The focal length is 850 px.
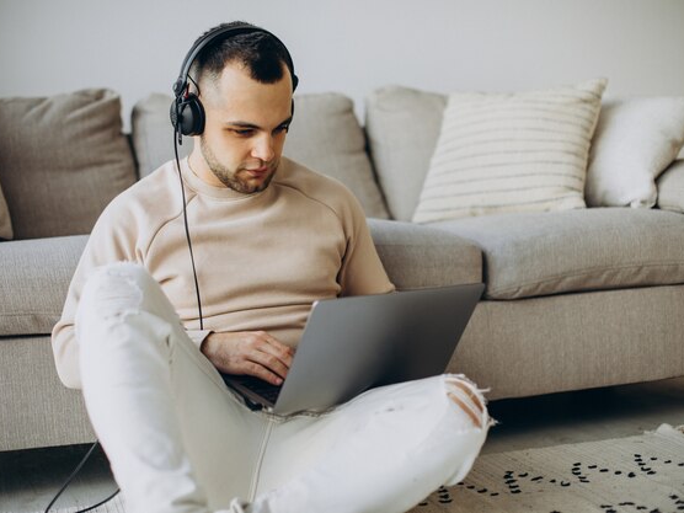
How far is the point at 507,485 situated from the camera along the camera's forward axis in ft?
5.15

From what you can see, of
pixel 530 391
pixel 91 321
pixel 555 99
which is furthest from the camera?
pixel 555 99

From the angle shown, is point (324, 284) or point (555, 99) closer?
point (324, 284)

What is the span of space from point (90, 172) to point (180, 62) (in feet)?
1.92

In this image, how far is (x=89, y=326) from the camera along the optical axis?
1.03 meters

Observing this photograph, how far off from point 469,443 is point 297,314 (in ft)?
1.47

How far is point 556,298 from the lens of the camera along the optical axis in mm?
1986

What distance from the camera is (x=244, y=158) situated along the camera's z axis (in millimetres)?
1423

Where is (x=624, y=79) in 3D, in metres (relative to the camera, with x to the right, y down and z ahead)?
(1.09, -0.68, 3.28)

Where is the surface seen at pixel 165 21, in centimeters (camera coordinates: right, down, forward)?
(-56, -74, 267)

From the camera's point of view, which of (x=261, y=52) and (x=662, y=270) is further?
(x=662, y=270)

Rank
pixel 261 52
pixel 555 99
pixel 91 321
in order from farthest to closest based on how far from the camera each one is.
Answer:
pixel 555 99 → pixel 261 52 → pixel 91 321

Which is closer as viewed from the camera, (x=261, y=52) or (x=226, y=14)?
(x=261, y=52)

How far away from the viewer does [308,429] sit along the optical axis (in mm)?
1239

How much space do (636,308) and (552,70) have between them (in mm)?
1412

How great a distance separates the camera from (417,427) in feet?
3.56

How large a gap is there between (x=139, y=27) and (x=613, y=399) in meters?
1.79

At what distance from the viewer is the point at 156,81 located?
269 centimetres

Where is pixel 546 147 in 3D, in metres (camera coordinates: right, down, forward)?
(0.58, -0.31, 2.42)

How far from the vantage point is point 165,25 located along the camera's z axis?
2.67 metres

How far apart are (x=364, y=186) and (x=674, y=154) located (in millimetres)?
878

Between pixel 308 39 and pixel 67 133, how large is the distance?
93 cm

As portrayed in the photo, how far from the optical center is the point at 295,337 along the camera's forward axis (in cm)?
142
